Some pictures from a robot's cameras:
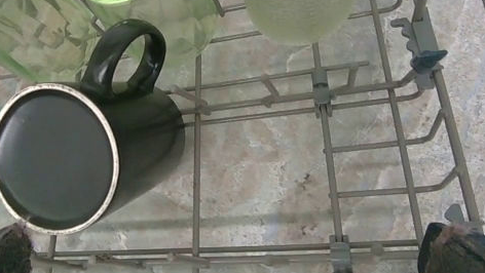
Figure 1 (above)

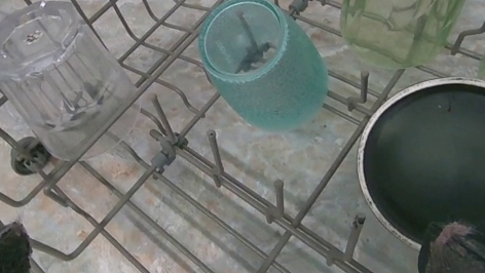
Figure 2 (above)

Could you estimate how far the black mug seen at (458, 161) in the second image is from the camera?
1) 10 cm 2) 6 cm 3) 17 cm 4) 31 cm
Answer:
3)
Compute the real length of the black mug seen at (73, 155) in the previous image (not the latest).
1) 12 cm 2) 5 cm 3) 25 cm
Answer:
1)
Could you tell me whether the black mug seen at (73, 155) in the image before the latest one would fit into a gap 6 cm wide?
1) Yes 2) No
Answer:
2)
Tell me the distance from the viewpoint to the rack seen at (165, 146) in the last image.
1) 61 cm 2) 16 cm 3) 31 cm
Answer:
3)
